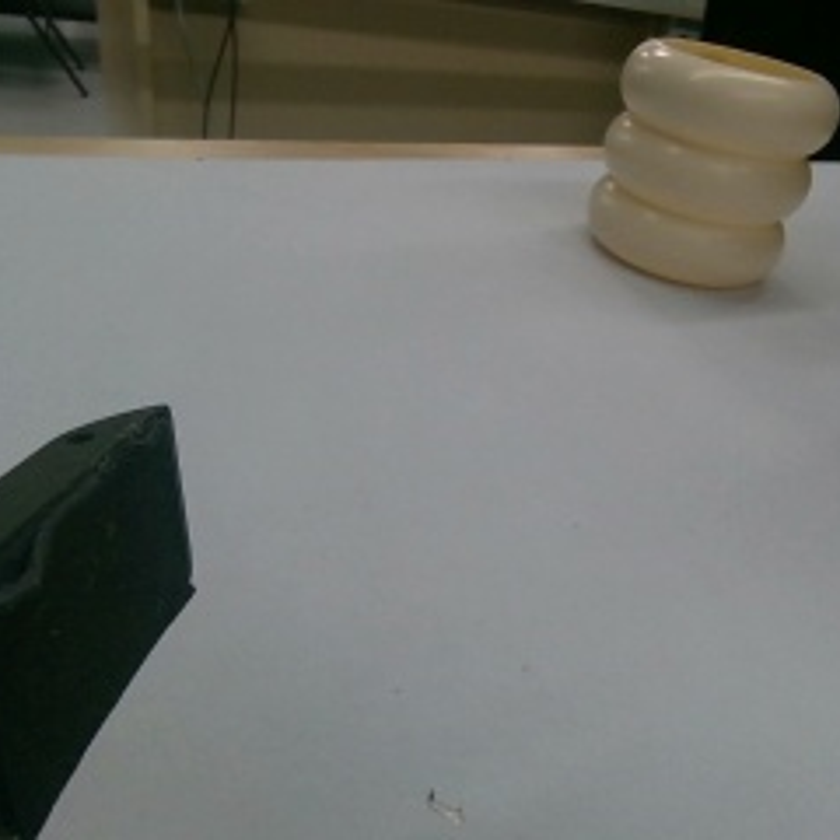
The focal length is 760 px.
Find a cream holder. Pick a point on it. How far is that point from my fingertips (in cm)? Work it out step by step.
Where the fingertips would meet: at (547, 433), depth ~ 11.2 cm
Cream holder: at (719, 131), depth ~ 33.6 cm
Forward = object depth - fingertip depth = 33.6 - 11.2 = 22.4 cm
Right of the fingertips ~ 9.6 cm
Down from the fingertips ~ -13.0 cm
Straight-line distance = sqrt(forward**2 + right**2 + down**2) = sqrt(22.4**2 + 9.6**2 + (-13.0)**2) = 27.6 cm
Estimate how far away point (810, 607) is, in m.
0.205
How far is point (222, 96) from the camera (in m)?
1.474
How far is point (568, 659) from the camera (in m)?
0.177
